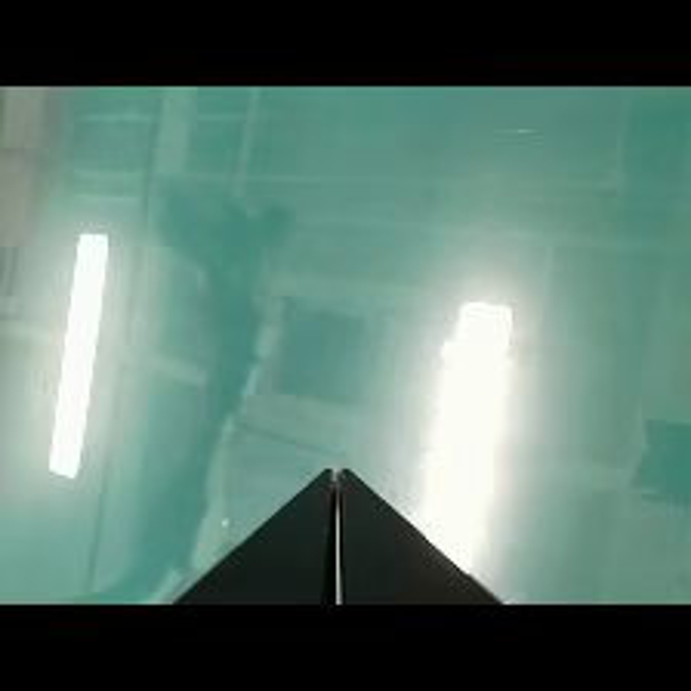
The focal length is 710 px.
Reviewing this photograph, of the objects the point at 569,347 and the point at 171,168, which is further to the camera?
the point at 171,168

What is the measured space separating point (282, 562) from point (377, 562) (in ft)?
0.05

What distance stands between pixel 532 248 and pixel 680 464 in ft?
0.39

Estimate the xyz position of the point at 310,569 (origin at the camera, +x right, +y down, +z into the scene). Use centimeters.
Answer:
(0.2, 3.2, 12.0)

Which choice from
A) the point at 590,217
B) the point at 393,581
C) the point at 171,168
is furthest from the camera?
the point at 171,168

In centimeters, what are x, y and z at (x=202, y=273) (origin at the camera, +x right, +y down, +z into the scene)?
(-6.2, -7.0, 44.4)

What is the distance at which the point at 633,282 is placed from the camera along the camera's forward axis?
0.32 m

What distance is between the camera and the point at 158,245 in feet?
1.52

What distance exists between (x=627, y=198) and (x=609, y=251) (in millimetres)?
24

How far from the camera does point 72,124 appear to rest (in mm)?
505

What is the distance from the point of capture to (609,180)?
32.8 centimetres

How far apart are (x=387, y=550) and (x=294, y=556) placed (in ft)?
0.05

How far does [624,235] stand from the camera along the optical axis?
325 millimetres

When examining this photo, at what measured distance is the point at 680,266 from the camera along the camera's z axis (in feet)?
1.03

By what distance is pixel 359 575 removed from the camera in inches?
4.56

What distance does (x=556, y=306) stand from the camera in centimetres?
33.9

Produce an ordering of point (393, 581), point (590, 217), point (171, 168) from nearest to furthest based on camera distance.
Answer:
point (393, 581)
point (590, 217)
point (171, 168)

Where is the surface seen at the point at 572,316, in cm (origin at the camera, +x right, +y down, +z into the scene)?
(12.9, -3.2, 33.5)

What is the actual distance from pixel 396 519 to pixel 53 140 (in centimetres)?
47.6

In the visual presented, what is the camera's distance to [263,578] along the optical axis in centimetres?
11.1

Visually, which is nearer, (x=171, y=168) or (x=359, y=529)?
(x=359, y=529)

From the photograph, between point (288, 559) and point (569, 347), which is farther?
point (569, 347)

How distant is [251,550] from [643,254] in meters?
0.27
